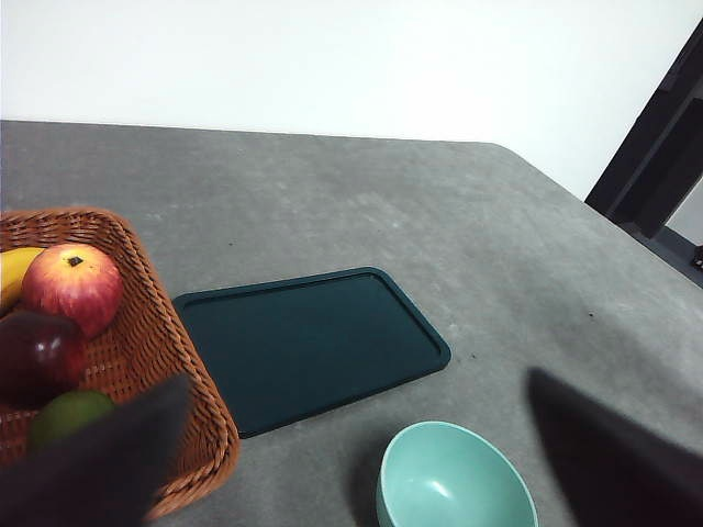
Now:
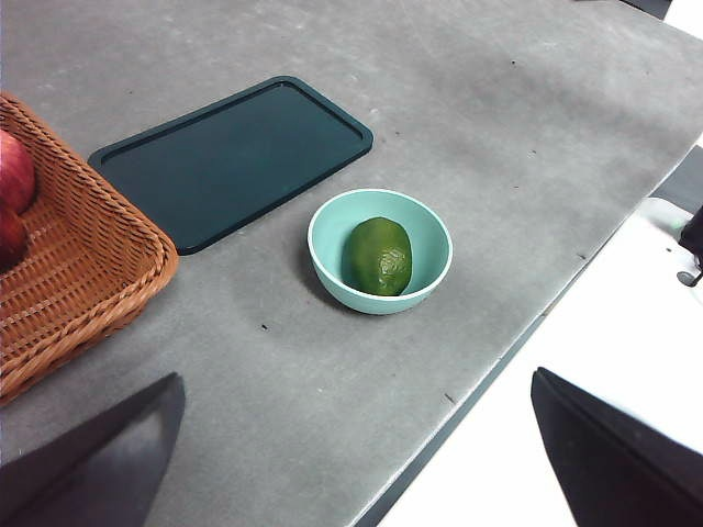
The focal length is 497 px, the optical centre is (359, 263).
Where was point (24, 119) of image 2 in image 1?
[132, 251]
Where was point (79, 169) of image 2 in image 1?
[168, 320]
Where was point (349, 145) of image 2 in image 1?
[426, 358]
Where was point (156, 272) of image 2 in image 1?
[213, 470]
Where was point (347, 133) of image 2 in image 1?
[425, 344]
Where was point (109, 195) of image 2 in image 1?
[189, 358]
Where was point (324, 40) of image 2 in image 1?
[415, 243]
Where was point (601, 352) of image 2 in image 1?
out of view
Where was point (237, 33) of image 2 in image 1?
[339, 216]
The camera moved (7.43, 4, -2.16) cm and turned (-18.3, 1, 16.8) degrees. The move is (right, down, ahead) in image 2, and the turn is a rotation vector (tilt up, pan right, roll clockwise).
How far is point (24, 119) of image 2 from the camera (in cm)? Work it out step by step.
Same point in image 1: (132, 251)
Lens distortion: small
Corrected for the turn = (132, 251) rotated by (18.3, -1, -16.8) degrees = (95, 160)
Shift in x = 95 − 24 = 71 px
Pixels from centre = 95 − 359 = -264 px
Depth = (focal length × move right − pixels from centre × move ahead) ÷ shift = (497 × 7.43 − (-264) × (-2.16)) ÷ 71 = (3692.71 − 570.24) ÷ 71 = 3122.47 ÷ 71 = 44.0 cm
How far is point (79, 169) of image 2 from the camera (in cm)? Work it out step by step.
Same point in image 1: (168, 320)
Lens distortion: small
Corrected for the turn = (168, 320) rotated by (18.3, -1, -16.8) degrees = (160, 217)
Shift in x = 160 − 79 = 81 px
Pixels from centre = 160 − 359 = -199 px
Depth = (focal length × move right − pixels from centre × move ahead) ÷ shift = (497 × 7.43 − (-199) × (-2.16)) ÷ 81 = (3692.71 − 429.84) ÷ 81 = 3262.87 ÷ 81 = 40.3 cm
